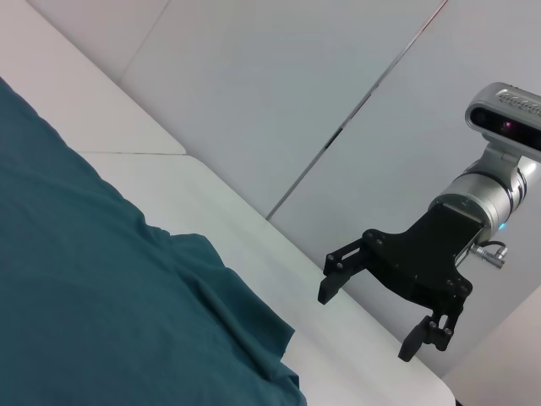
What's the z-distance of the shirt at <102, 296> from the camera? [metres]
0.429 m from the camera.
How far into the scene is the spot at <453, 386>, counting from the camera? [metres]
It's about 0.813 m away.
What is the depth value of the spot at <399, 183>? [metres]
Roughly 0.797 m.
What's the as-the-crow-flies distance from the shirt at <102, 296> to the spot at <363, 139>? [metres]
About 0.509 m.
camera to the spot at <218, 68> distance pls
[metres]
Its depth is about 0.881 m.
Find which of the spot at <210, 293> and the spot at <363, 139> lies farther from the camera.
The farther one is the spot at <363, 139>.
